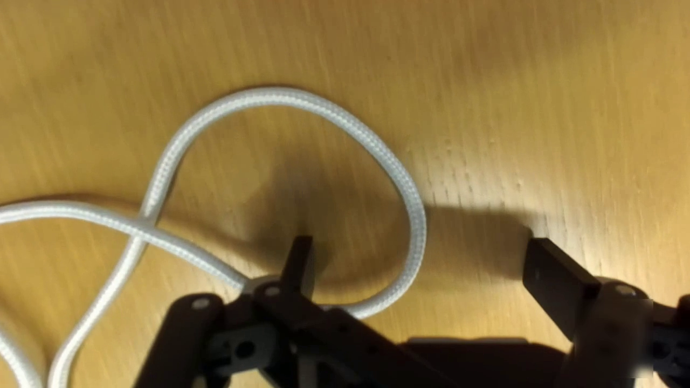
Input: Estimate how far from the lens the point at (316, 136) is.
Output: Around 5.9 inches.
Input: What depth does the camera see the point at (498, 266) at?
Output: Around 6.4 inches.
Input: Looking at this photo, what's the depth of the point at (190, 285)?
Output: Around 6.3 inches.
